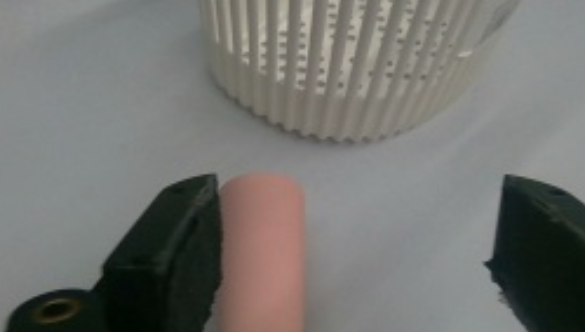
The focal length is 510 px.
Q: What's the range from the camera to pixel (229, 36), in metres? Return JSON.
A: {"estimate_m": 0.195}
Q: Along the viewing direction, how far away is pixel (468, 121), in metres? Return JSON.
A: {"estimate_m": 0.237}
Q: How far back from the lens is pixel (323, 135), in metres? Return JSON.
A: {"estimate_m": 0.212}
Q: Given pixel (120, 45) and pixel (163, 243), return the one closer to the camera. Return JSON.
A: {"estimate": "pixel (163, 243)"}
